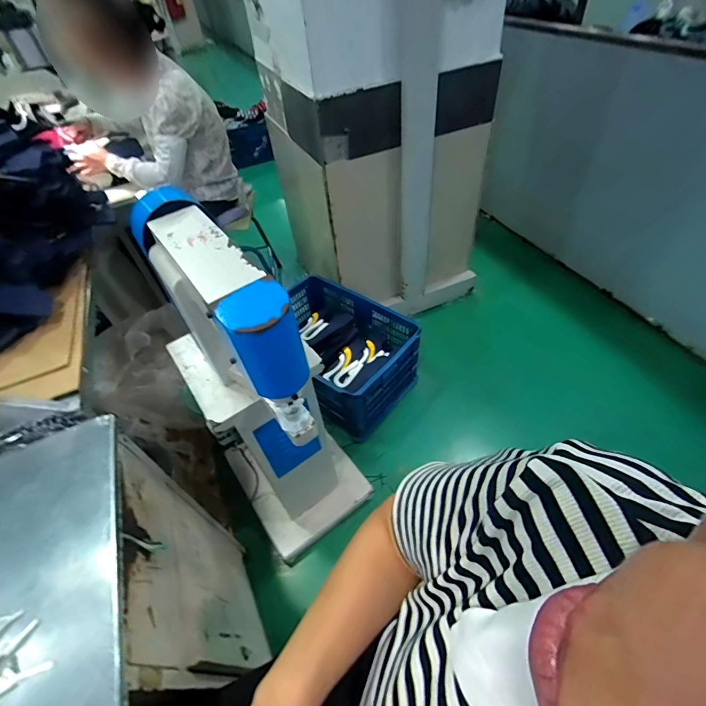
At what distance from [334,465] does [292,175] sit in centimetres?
117.6

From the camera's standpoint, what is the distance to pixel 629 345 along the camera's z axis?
5.947 feet

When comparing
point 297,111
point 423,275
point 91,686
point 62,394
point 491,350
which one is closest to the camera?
point 91,686

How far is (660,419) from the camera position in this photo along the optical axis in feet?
5.96

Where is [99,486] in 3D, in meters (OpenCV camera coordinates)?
(-0.376, 0.197, 0.564)

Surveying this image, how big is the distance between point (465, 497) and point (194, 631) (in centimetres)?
60.7

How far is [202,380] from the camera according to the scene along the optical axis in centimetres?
81.6

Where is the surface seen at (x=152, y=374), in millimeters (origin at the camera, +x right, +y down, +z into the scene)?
(-710, 76, 1347)

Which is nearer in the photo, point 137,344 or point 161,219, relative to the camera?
point 161,219

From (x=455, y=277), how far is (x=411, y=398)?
2.305 ft

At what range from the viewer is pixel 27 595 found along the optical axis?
1.533 feet

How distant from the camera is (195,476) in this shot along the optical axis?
1.25 m

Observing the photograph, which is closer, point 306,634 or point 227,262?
point 306,634

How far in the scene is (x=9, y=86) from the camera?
1210 mm

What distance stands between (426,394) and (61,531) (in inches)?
48.23

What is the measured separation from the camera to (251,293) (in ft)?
1.66

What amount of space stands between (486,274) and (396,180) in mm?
754

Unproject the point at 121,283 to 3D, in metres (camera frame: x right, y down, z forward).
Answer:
(-0.954, -0.287, 1.571)

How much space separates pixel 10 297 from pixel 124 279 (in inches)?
36.65

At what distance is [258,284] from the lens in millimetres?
512

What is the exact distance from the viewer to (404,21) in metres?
1.06

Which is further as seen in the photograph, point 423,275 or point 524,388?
point 524,388

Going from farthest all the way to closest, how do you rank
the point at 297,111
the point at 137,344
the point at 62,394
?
1. the point at 137,344
2. the point at 297,111
3. the point at 62,394
